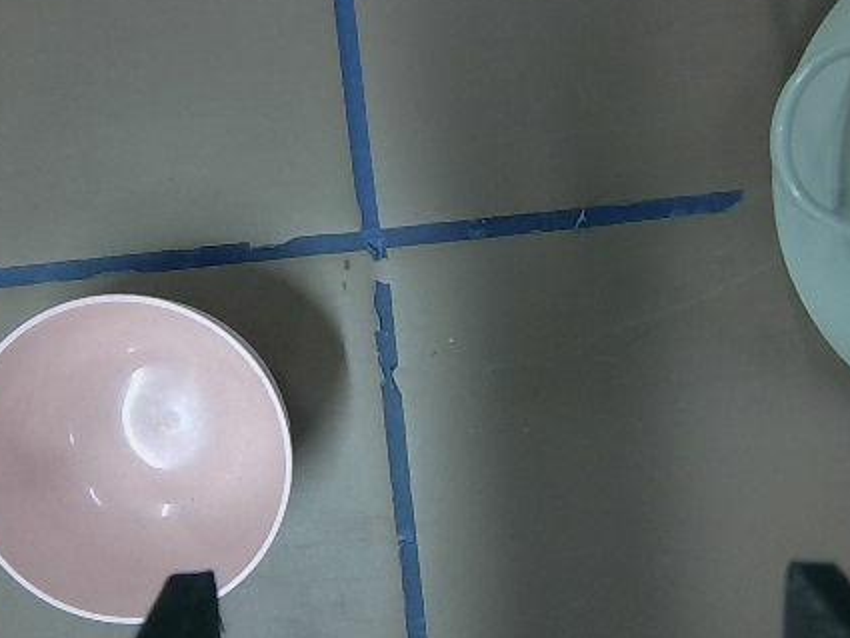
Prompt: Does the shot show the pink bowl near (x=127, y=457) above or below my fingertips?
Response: Above.

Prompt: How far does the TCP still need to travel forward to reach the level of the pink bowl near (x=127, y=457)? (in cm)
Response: Approximately 30.4 cm.

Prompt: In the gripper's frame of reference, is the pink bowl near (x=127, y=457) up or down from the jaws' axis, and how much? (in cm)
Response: 7.5 cm down.

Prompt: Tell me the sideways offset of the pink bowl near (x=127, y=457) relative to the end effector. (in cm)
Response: 16.3 cm to the left.

